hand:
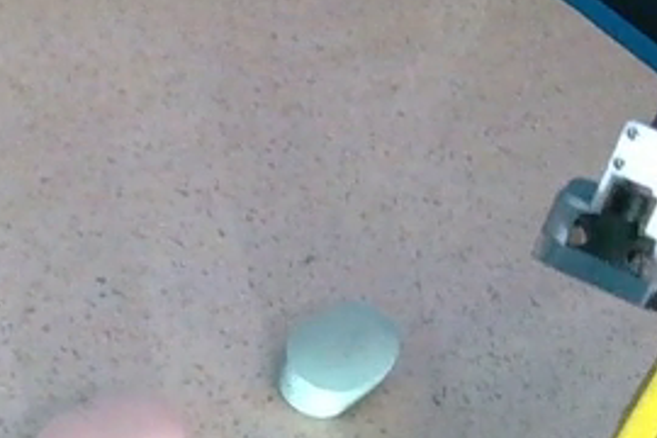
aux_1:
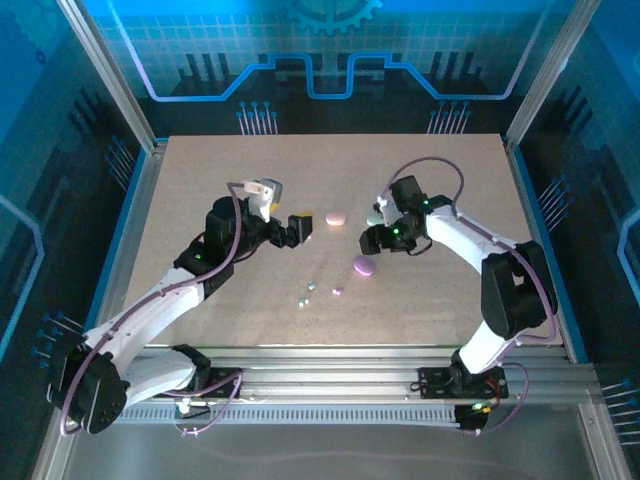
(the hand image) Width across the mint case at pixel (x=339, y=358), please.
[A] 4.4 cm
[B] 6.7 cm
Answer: [A]
